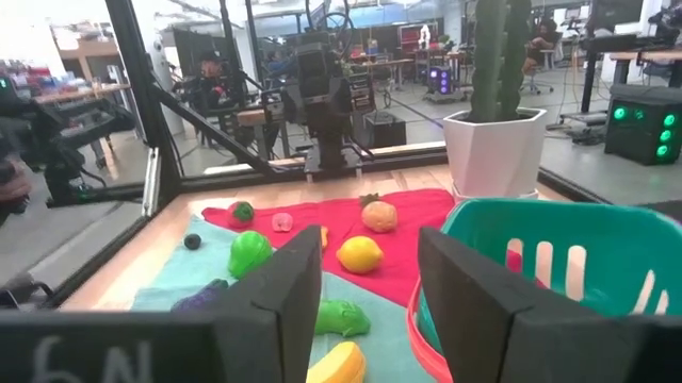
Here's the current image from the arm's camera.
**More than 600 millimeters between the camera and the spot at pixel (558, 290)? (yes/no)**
no

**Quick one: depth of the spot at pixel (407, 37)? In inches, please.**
approx. 165.4 inches

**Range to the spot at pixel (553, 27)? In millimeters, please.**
approx. 3864 millimeters

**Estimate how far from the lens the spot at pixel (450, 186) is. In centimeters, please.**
approx. 64.1 centimeters

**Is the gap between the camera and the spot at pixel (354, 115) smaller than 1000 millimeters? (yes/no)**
yes

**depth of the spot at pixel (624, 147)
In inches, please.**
approx. 116.7 inches

